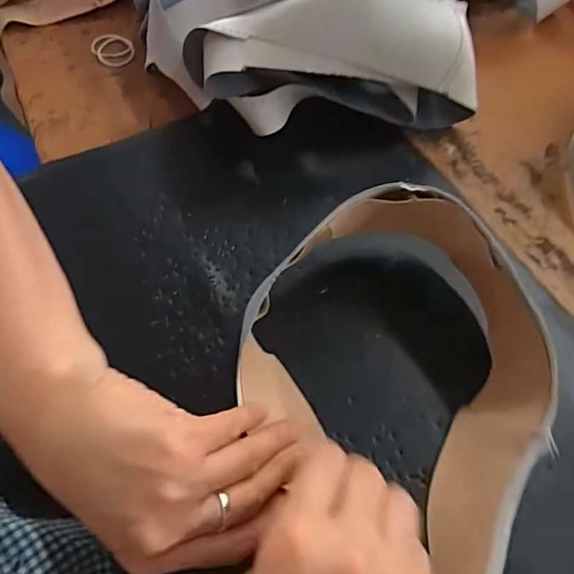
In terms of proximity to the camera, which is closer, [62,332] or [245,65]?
[62,332]

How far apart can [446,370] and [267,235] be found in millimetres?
156

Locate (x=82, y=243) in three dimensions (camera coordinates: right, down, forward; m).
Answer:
(-0.151, -0.033, 0.367)

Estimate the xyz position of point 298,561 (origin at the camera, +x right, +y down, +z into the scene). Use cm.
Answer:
(0.4, 10.1, 20.5)

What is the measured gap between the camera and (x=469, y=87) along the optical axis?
39.5cm

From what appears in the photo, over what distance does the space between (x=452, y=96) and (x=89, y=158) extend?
11.85 inches

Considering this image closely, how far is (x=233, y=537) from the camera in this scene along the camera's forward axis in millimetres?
266

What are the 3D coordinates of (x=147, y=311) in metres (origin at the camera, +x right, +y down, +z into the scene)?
(-0.097, 0.015, 0.353)

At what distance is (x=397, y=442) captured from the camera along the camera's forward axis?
31.9 cm

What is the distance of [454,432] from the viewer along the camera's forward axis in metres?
0.32

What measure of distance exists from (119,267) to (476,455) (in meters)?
0.26

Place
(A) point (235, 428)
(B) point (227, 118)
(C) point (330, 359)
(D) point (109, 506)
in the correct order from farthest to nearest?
1. (B) point (227, 118)
2. (C) point (330, 359)
3. (A) point (235, 428)
4. (D) point (109, 506)

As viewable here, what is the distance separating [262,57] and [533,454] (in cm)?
30.7

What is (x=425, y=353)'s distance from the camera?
346 millimetres

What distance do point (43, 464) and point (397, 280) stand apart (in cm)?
24.4

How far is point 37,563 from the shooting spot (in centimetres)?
34.1

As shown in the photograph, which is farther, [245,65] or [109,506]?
[245,65]

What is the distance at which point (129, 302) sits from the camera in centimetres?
35.5

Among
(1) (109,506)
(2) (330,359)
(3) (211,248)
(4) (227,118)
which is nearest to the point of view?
(1) (109,506)

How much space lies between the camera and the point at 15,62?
48.3cm

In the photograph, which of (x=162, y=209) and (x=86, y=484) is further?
(x=162, y=209)

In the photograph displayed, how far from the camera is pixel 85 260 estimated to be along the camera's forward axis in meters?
0.36

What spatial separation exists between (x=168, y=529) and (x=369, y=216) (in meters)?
0.21
